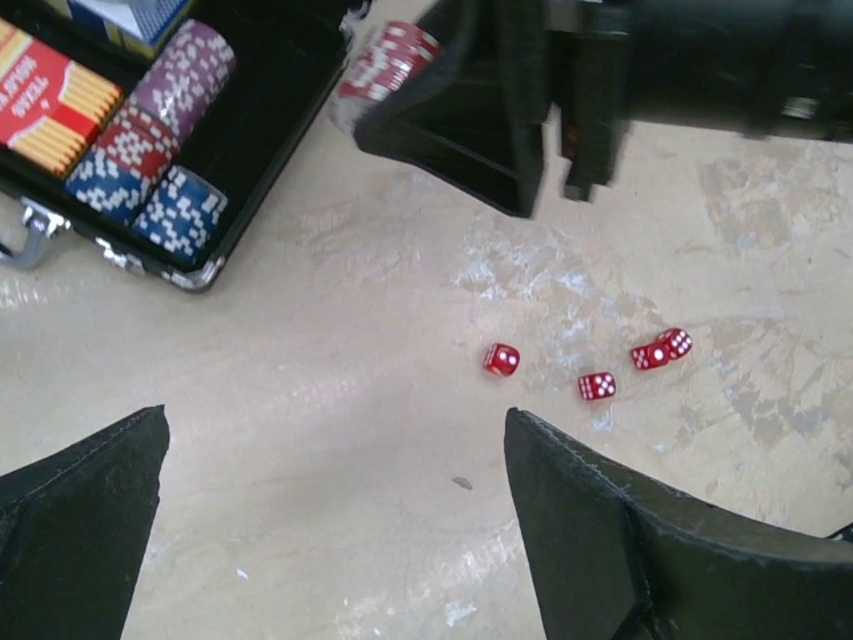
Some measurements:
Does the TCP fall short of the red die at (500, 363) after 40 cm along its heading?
no
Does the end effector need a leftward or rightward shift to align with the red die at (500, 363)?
right
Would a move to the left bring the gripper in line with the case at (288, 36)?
yes
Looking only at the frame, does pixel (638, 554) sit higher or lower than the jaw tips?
lower
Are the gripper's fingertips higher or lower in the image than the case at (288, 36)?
lower
